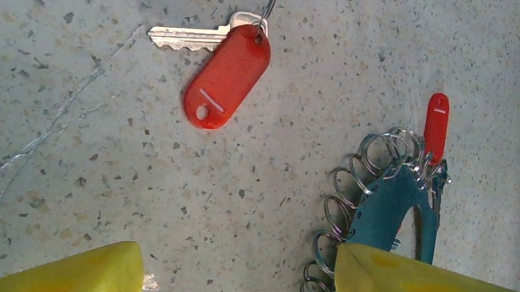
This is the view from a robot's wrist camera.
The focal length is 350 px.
Operator: Suppose the robot picks up the red plastic tag at (439,106), then the key at (194,38). Which way does its hand move between the picks, right or left?
a. right
b. left
Robot: b. left
Operator: Assuming they are the same real size, which would fill less of this camera's frame, the red plastic tag at (439,106) or the red oblong tag at (218,90)?
a. the red plastic tag
b. the red oblong tag
Robot: a. the red plastic tag
Operator: Suppose a fan blew on the red plastic tag at (439,106) from the side that faces the centre of the picture. Which way would it get pushed, right or left?
a. right
b. left
Robot: a. right
Operator: Suppose the red plastic tag at (439,106) were placed in the red oblong tag at (218,90)'s spot. Would it appear larger in the camera image than it does now?
a. no
b. yes
Robot: b. yes
Operator: Suppose the image is a map with north at the bottom. Is the red oblong tag at (218,90) north of the key at (194,38)?
a. no
b. yes
Robot: b. yes
